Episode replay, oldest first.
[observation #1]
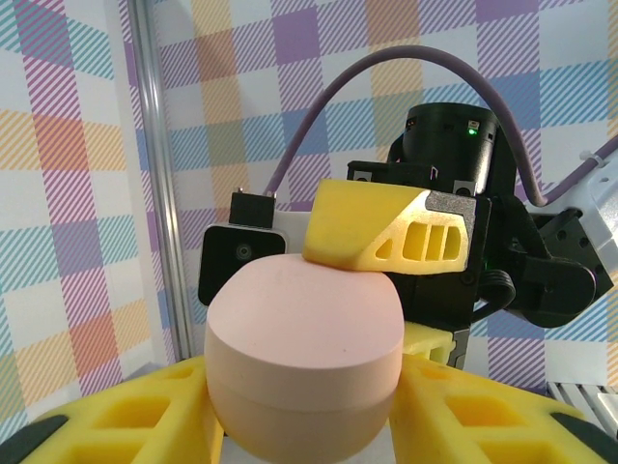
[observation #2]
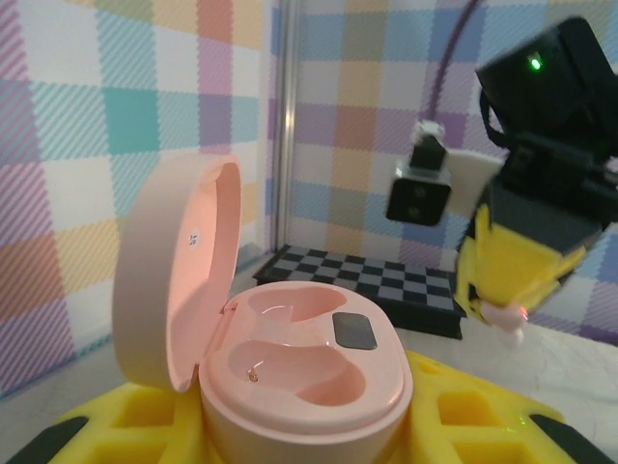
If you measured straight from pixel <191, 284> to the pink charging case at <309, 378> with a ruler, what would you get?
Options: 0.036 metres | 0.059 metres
0.036 metres
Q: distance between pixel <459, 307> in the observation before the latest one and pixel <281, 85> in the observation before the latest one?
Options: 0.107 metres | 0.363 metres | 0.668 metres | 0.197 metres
0.668 metres
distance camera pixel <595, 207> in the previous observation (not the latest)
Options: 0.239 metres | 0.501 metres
0.239 metres
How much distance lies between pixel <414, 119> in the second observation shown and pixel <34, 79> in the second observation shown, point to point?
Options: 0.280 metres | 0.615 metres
0.615 metres
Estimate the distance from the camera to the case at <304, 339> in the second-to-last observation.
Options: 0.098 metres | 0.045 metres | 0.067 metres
0.067 metres
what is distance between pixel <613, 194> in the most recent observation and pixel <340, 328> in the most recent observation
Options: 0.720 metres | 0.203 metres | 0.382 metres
0.203 metres
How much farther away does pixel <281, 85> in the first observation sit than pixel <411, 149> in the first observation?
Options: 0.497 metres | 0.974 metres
0.497 metres
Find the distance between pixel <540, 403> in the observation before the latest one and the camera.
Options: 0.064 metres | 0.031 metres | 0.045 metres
0.064 metres
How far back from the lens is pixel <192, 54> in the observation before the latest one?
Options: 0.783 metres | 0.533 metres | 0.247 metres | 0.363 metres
0.783 metres
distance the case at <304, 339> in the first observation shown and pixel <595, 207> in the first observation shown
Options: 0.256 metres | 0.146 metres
0.256 metres
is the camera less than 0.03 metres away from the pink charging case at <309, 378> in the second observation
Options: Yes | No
No
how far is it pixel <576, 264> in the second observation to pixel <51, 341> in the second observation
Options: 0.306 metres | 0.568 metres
0.568 metres
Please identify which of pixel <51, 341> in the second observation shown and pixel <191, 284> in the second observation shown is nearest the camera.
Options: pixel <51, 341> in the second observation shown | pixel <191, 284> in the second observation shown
pixel <191, 284> in the second observation shown
